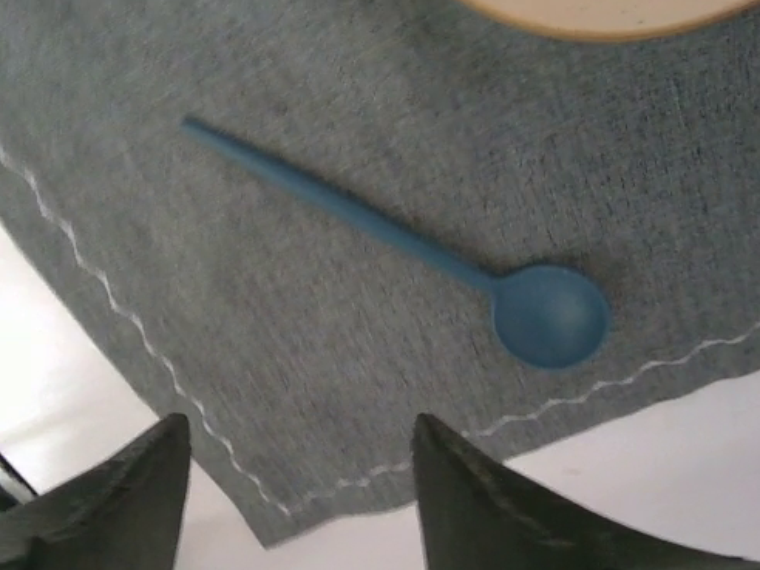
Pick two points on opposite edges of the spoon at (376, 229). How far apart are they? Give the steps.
Physical size ≈ 16.9 cm
Endpoints: (200, 141), (602, 342)
Size in pixels = sqrt((602 - 200)^2 + (342 - 141)^2) = 449 px
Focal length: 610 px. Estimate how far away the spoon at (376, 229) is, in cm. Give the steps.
Depth = focal length * physical size / size in pixels = 610 * 16.9 / 449 = 23.0 cm
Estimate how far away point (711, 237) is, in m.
0.224
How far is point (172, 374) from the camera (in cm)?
26.9
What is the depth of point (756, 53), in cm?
19.2
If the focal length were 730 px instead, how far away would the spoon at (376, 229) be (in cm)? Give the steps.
Depth = focal length * physical size / size in pixels = 730 * 16.9 / 449 = 27.5 cm
